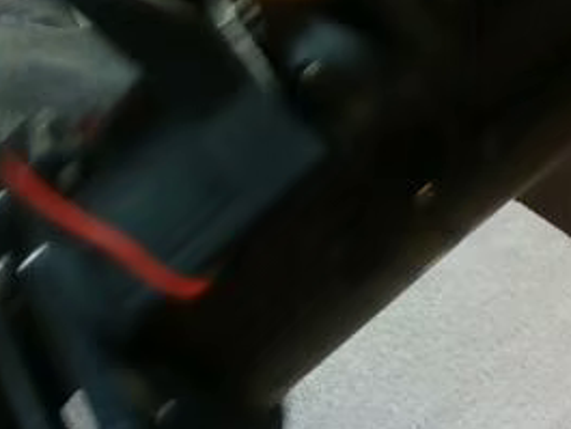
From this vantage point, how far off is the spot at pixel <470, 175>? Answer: 0.198 metres
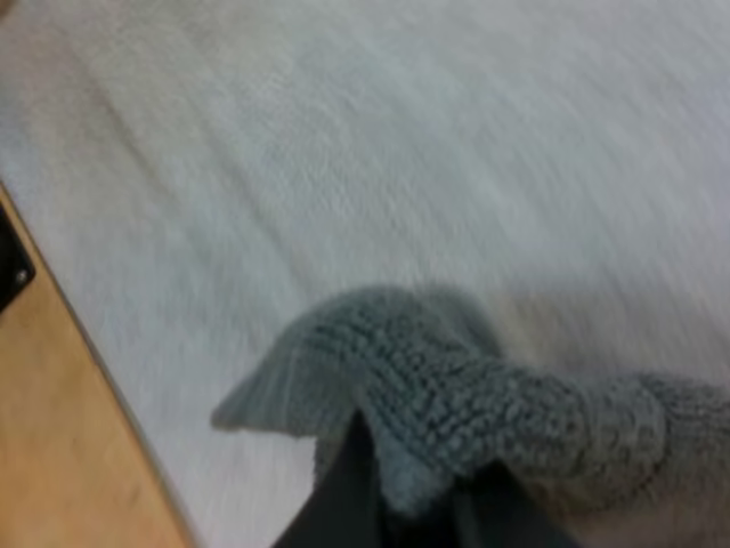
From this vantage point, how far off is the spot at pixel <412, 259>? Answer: 0.383 metres
